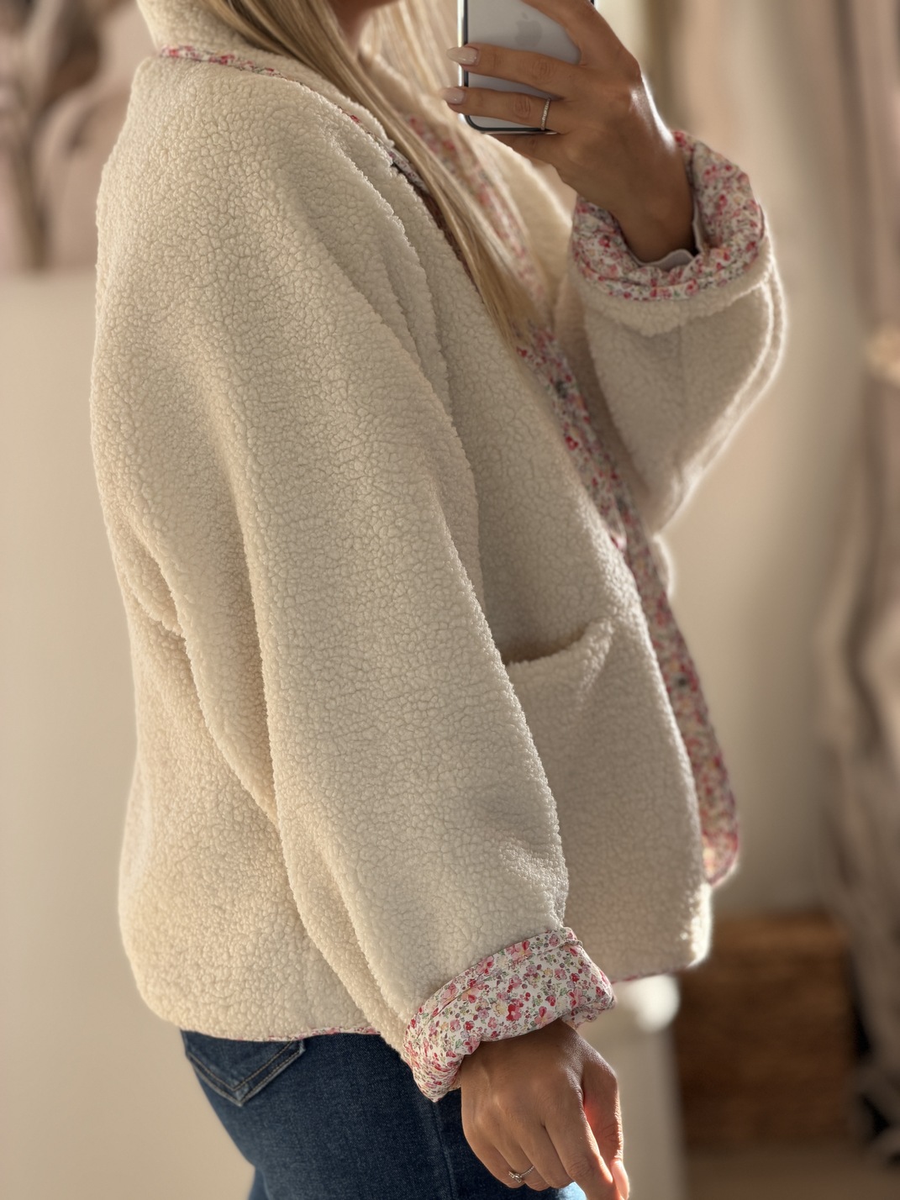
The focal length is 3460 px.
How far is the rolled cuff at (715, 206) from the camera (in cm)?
199.0
